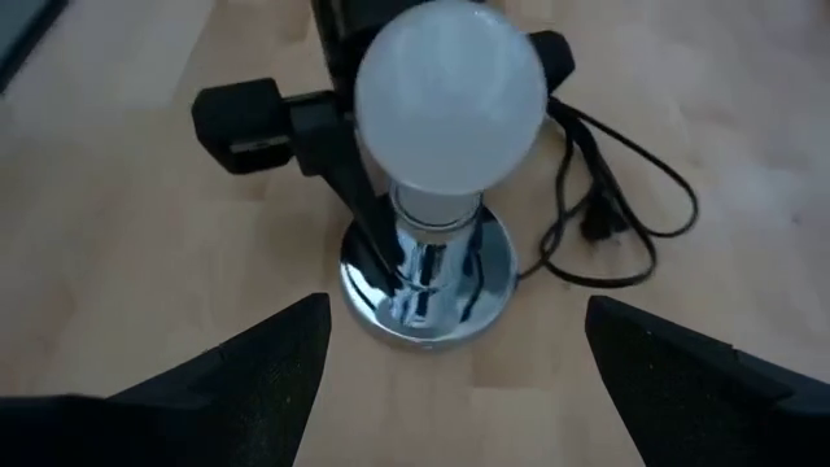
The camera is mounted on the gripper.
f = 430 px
Vertical offset of the lightbulb at (449,88) w.r.t. gripper axis, end-effector frame.
A: up: 5.3 centimeters
B: down: 5.3 centimeters
A: up: 5.3 centimeters
How far sideways must you move the gripper to be aligned with the lightbulb at (449,88)?
Left: 0.2 centimeters.
How much farther forward along the tool axis is the lightbulb at (449,88) than the fingertips?
A: 1.3 centimeters
B: 5.5 centimeters
C: 2.7 centimeters
C: 2.7 centimeters
